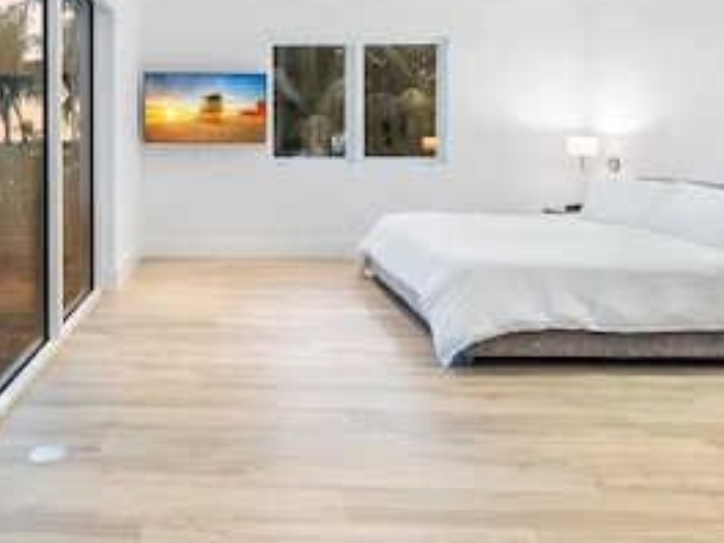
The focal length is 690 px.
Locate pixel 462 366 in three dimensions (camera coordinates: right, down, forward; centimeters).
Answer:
(47, 46, 405)

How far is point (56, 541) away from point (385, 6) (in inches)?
231

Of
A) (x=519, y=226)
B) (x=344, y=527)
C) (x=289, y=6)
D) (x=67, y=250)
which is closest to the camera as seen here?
(x=344, y=527)

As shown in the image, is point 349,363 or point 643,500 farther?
point 349,363

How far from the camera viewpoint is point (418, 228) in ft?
16.6

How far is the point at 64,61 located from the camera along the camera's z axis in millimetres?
4003

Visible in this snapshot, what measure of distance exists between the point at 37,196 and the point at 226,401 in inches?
59.9

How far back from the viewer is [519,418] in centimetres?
339

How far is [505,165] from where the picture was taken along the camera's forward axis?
722cm

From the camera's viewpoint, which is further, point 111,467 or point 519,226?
point 519,226

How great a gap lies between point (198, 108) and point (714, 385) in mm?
4547

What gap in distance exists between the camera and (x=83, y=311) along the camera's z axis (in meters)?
4.50

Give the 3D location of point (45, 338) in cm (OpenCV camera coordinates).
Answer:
(-179, 38, 375)

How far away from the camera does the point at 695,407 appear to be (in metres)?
3.69

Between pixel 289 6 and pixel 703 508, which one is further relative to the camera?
pixel 289 6

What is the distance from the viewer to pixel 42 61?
3.35 meters

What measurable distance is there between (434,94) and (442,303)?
367 centimetres

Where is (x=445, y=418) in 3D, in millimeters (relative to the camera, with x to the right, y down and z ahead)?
(311, 597, 3313)

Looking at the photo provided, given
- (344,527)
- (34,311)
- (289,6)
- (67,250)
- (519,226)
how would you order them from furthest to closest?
(289,6) > (519,226) > (67,250) > (34,311) > (344,527)

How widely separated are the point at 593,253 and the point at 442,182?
2919 millimetres

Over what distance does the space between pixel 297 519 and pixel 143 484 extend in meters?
0.55

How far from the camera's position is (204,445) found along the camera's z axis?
279 cm

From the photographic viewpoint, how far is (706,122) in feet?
19.0
